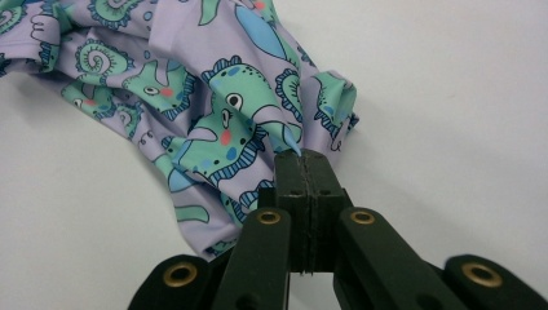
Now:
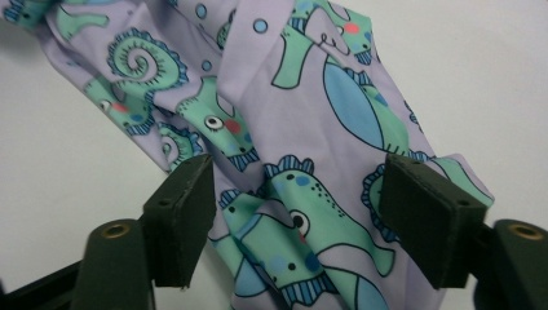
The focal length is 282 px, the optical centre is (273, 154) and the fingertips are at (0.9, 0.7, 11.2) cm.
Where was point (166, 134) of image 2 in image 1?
[121, 110]
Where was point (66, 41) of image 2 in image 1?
[56, 64]
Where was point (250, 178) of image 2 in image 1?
[180, 124]
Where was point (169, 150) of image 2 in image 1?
[124, 119]
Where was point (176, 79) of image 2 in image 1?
[125, 68]
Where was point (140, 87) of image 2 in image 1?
[97, 76]
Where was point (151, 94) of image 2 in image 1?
[104, 78]
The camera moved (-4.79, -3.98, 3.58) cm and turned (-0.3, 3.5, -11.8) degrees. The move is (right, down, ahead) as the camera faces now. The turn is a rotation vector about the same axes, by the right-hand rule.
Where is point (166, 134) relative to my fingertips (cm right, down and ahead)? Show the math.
In image 1: (121, 110)
Lens distortion: small
With the camera's turn undone = (121, 110) rotated by (0.3, -3.5, 11.8) degrees = (111, 74)
Disparity in y = 74 - 134 = -60 px
Pixels from centre = 74 - 154 = -80 px
Depth = (focal length * move down - pixels from centre * move ahead) / disparity = (282 * (-3.98) - (-80) * 3.58) / (-60) = (-1122.36 - (-286.4)) / (-60) = -835.96 / (-60) = 13.9 cm
Right of the camera = (x - centre x) * depth / focal length = (166 - 273) * 13.9 / 282 = -5.3 cm
Down from the camera = (y - centre y) * depth / focal length = (134 - 154) * 13.9 / 282 = -1.0 cm
From the fingertips = (right, down, depth) - fingertips = (-5.3, -1.0, 13.9) - (0.9, 0.7, 11.2) = (-6.2, -1.7, 2.7) cm
Would closing now pinch that exact spot? no
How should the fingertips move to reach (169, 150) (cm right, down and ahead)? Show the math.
In image 1: (124, 119)
Lens distortion: small
With the camera's turn undone = (124, 119) rotated by (0.3, -3.5, 11.8) degrees = (112, 84)
Disparity in y = 84 - 150 = -66 px
Pixels from centre = 84 - 154 = -70 px
Depth = (focal length * move down - pixels from centre * move ahead) / disparity = (282 * (-3.98) - (-70) * 3.58) / (-66) = (-1122.36 - (-250.6)) / (-66) = -871.76 / (-66) = 13.2 cm
Right of the camera = (x - centre x) * depth / focal length = (169 - 273) * 13.2 / 282 = -4.9 cm
Down from the camera = (y - centre y) * depth / focal length = (150 - 154) * 13.2 / 282 = -0.2 cm
From the fingertips = (right, down, depth) - fingertips = (-4.9, -0.2, 13.2) - (0.9, 0.7, 11.2) = (-5.8, -0.9, 2.0) cm
Would closing now pinch that exact spot? no
